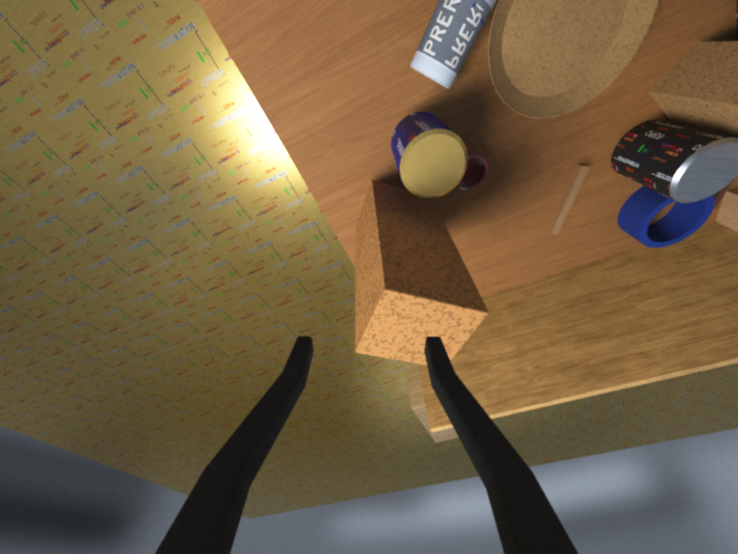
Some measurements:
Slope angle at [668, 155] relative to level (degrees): 90
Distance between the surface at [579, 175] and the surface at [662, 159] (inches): 4
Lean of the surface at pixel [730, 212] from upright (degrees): 0
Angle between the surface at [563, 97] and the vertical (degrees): 53
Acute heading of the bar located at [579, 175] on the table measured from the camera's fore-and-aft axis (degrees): 3
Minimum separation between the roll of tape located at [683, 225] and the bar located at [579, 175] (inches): 4
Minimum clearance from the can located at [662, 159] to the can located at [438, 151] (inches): 10
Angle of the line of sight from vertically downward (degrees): 38
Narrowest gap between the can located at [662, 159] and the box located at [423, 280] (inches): 10
